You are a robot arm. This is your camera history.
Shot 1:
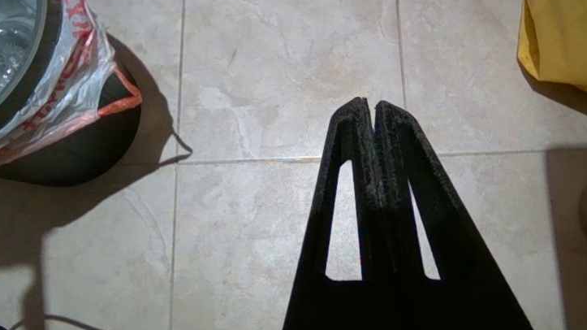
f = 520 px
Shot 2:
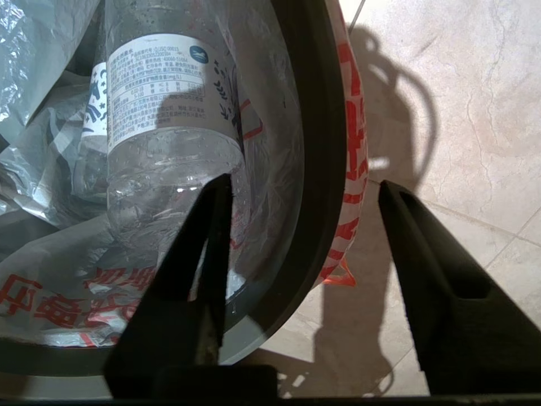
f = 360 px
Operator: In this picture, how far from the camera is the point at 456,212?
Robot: 0.444 meters
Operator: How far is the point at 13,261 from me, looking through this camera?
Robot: 0.208 meters
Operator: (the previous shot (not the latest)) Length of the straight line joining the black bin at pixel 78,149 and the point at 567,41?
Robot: 0.587 meters
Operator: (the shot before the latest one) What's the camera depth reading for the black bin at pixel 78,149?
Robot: 0.625 meters
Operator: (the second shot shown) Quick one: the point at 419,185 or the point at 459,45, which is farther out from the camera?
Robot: the point at 419,185
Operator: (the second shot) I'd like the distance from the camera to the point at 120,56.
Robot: 0.174 meters
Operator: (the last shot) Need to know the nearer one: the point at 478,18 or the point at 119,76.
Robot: the point at 119,76
